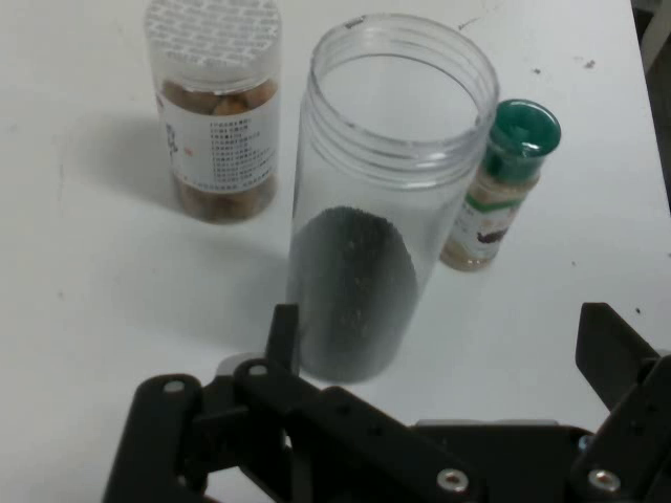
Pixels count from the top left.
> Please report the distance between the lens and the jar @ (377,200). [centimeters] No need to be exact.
About 22 cm.
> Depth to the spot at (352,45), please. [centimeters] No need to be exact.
About 21 cm.
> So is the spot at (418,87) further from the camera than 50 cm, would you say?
No.
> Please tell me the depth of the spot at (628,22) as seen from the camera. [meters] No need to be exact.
About 0.54 m.
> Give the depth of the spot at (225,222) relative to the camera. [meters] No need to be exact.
About 0.38 m.
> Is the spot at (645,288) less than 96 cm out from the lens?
Yes.
